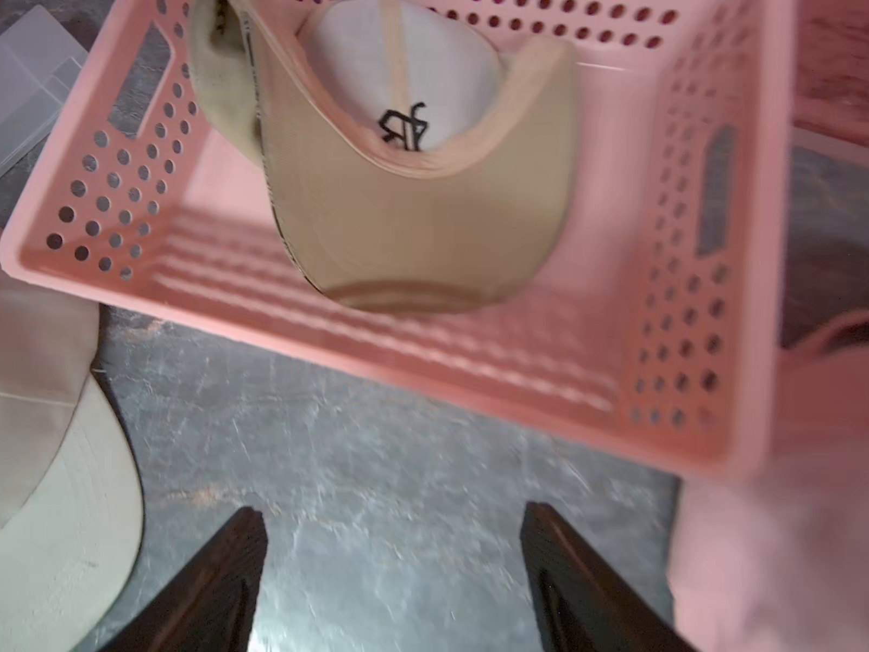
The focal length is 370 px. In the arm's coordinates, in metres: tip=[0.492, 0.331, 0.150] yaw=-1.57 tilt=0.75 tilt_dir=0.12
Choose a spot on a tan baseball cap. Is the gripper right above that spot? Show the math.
Tan baseball cap: at (9, 492)
Where the gripper would land: (413, 473)
Gap right in the image ≈ -0.228 m
Gap up in the image ≈ -0.011 m
Image right, in the arm's axes = (cos(yaw), sin(yaw)) = (cos(-1.57), sin(-1.57)) = (0.001, -1.000)
Image up, in the arm's axes = (-sin(yaw), cos(yaw)) = (1.000, 0.001)
Move = gap right × image right + gap up × image up = -0.228 × (0.001, -1.000) + (-0.011) × (1.000, 0.001) = (-0.011, 0.228) m
Target = tip + move = (0.492, 0.331) + (-0.011, 0.228) = (0.481, 0.559) m
Distance to move = √((-0.011)² + 0.228²) = 0.228 m
Lined up (within 0.02 m)? 0.228 ≥ 0.02, so no
